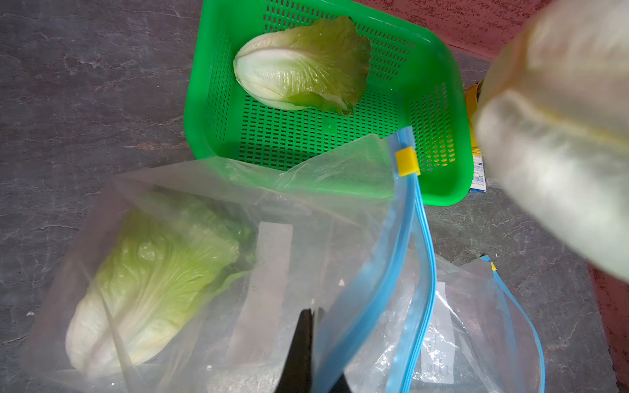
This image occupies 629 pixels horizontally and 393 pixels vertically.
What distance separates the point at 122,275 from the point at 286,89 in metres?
0.264

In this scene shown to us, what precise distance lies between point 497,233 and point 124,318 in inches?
23.26

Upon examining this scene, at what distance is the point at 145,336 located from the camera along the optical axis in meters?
0.202

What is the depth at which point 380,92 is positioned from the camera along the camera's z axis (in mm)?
420

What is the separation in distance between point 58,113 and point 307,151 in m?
0.318

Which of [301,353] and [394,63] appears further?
[394,63]

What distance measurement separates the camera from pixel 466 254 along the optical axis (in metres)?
0.406

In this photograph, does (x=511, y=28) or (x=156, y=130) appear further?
(x=511, y=28)

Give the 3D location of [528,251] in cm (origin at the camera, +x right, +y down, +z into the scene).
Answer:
(44.6, 10.9, 45.4)

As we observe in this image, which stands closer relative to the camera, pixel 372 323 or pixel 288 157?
pixel 372 323

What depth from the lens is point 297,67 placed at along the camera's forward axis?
0.925ft

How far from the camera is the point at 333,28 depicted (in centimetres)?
29.1

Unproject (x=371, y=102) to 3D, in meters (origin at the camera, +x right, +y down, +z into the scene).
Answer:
(0.109, -0.159, 0.407)

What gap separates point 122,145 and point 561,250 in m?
0.836

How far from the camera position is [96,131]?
0.280 m

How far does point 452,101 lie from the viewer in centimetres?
34.4

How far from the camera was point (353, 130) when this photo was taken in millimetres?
385
